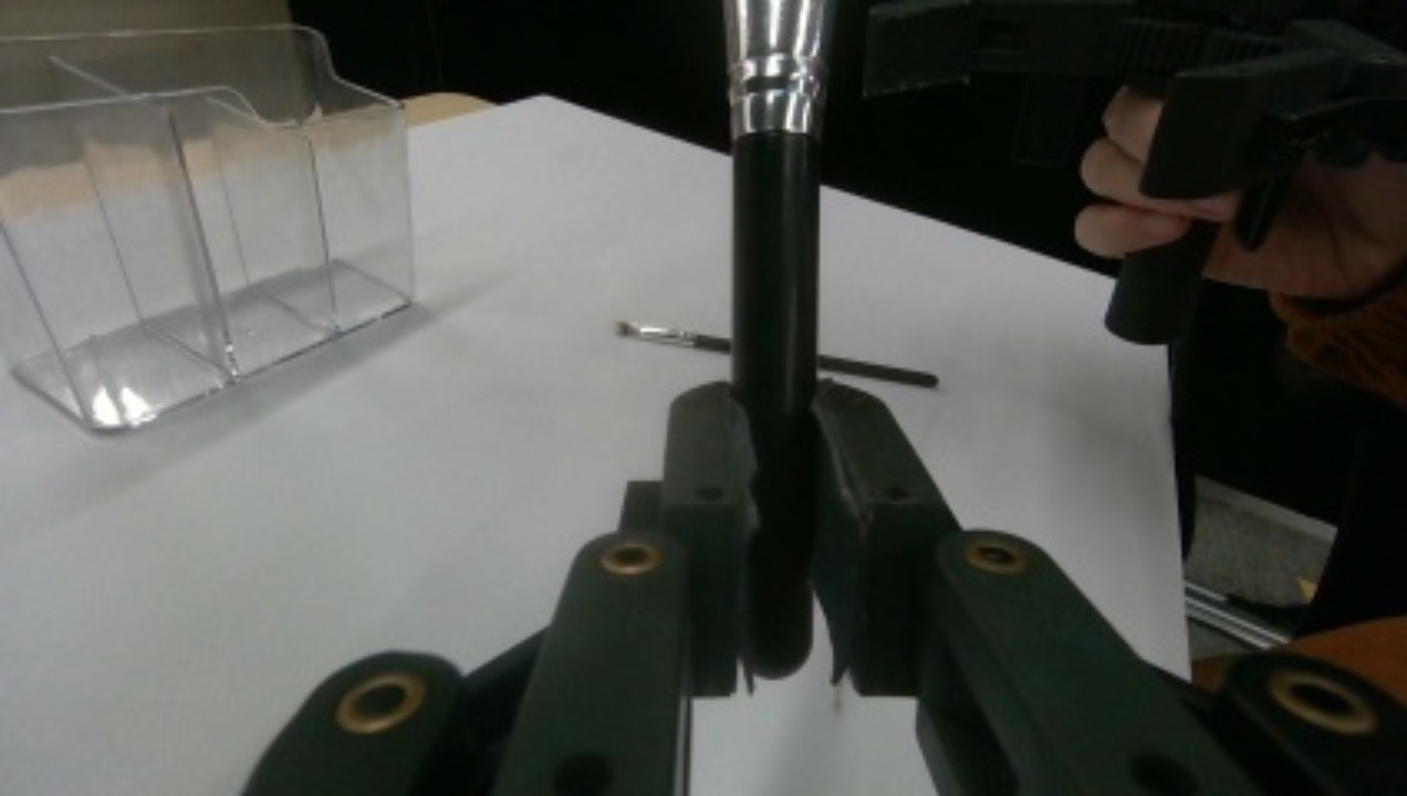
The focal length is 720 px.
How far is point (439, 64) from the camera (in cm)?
121.6
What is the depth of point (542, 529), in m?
0.222
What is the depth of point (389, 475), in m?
0.229
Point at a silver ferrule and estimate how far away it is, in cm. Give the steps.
Location: (778, 107)
Edge pixels: (731, 69), (824, 69)
Apparent size = 824 − 731 = 93 px
Actual size ≈ 1.1 cm
Depth = focal length × actual size / apparent size = 720 × 1.1 / 93 = 8.5 cm
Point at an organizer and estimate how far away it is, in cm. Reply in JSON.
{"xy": [207, 177], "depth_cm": 21.2}
